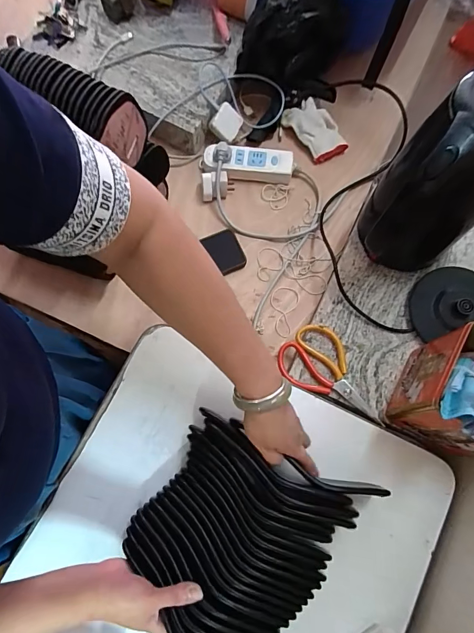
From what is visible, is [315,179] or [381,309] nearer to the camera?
[381,309]

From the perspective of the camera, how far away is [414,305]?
2.017 ft

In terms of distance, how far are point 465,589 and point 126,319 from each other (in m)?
0.63

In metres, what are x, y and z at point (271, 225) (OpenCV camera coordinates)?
(0.063, -0.161, 0.713)

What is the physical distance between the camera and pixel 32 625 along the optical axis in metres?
0.29

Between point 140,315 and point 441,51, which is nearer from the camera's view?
point 140,315

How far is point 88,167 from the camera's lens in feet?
0.84

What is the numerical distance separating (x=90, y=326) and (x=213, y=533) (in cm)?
40.4

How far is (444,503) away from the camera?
47.9 centimetres

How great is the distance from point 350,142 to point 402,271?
309 millimetres

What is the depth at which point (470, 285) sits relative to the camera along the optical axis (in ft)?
2.02

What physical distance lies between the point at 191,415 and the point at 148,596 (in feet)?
0.79

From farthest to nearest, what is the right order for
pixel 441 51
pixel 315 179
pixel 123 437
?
pixel 441 51 → pixel 315 179 → pixel 123 437

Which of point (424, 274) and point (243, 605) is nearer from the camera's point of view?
point (243, 605)

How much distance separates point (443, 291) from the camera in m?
0.62

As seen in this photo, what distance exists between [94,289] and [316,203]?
0.45 m

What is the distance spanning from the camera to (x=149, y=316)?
637 mm

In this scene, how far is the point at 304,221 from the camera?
717 millimetres

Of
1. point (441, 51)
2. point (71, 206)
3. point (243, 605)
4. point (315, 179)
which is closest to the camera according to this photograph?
point (71, 206)

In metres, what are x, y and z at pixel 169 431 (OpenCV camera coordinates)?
(-0.104, 0.181, 0.518)

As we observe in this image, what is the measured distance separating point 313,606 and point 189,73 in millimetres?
940

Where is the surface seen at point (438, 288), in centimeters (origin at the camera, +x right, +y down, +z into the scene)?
(33.5, -3.8, 62.2)

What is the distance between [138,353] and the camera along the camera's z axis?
21.84 inches
